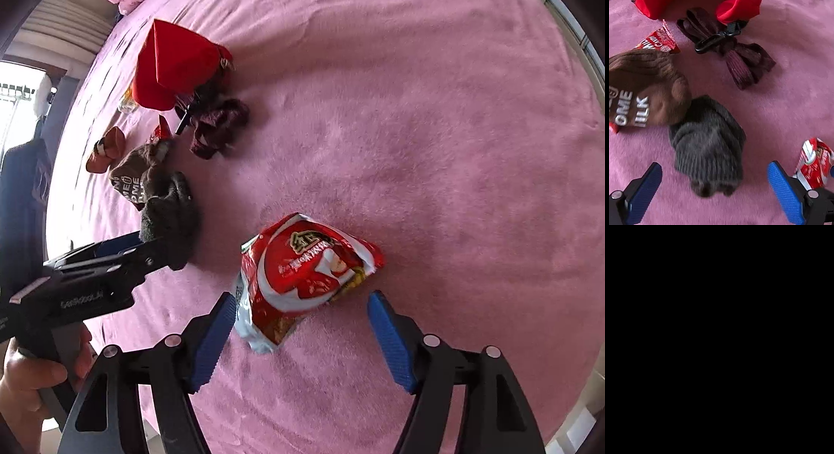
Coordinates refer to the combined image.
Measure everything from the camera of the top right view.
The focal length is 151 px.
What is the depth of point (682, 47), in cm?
13.5
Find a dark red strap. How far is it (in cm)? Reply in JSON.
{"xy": [734, 58], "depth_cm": 12.8}
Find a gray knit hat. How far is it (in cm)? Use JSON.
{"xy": [707, 146], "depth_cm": 9.7}
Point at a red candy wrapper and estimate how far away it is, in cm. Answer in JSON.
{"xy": [658, 42], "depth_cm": 11.0}
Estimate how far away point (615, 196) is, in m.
0.065
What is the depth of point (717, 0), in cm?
14.4
